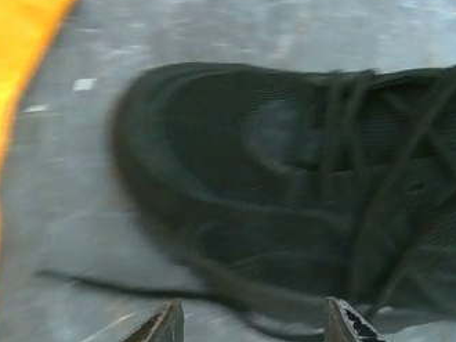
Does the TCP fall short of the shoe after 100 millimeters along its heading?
No.
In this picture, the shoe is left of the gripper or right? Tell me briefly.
Right, as far as I can tell.
